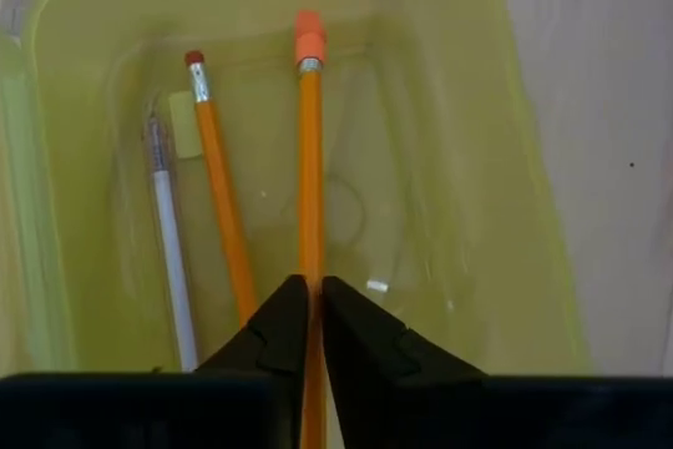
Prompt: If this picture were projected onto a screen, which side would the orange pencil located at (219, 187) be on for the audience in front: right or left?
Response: Left.

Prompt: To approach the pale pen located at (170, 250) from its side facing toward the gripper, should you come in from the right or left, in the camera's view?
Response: Right.

